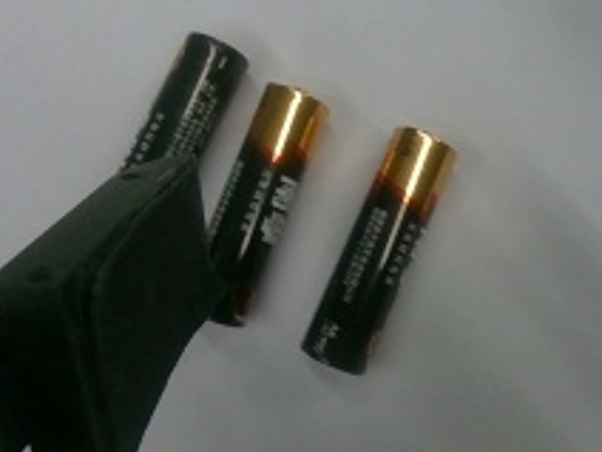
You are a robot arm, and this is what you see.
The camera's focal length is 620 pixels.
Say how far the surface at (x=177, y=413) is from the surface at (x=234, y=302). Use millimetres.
28 mm.
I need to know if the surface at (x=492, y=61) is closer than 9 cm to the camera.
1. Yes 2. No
2
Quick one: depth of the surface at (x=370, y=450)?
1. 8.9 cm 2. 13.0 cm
2
